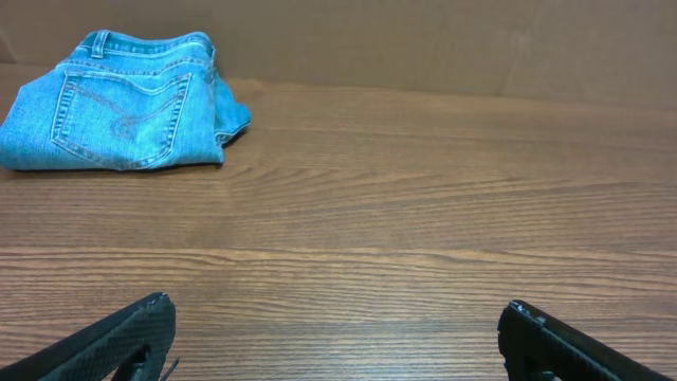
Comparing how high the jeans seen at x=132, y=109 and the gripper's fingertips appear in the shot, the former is higher.
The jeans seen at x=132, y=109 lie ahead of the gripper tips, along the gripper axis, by 12 inches.
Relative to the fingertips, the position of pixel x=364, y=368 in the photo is lower.
